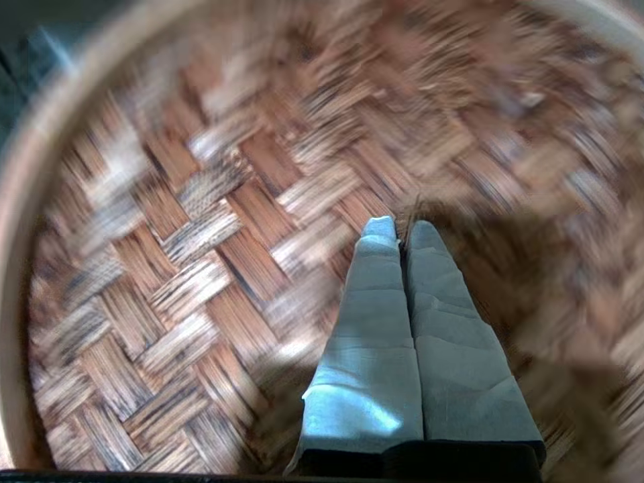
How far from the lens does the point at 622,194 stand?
14.6cm

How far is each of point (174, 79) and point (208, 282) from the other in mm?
84

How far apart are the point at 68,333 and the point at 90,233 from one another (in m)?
0.036

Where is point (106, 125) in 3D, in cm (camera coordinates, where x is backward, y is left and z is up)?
(-17.6, 8.2, 4.5)

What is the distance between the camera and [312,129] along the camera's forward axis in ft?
0.529

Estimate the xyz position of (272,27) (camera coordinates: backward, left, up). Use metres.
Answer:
(-0.179, 0.019, 0.086)

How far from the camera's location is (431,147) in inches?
6.08

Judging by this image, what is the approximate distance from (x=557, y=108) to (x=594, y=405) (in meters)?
0.106

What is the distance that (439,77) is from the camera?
164 mm

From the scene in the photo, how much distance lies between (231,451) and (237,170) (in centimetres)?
9.3

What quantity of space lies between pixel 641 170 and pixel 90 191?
0.202m

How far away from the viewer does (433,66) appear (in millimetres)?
165

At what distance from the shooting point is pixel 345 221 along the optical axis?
149mm

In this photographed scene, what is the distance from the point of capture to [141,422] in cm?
14.2

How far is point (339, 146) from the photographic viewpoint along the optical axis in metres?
0.158

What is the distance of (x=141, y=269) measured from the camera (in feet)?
0.512

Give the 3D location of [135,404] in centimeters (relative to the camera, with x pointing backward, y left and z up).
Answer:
(-14.3, 5.9, -5.2)

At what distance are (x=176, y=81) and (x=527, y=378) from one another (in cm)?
16.8
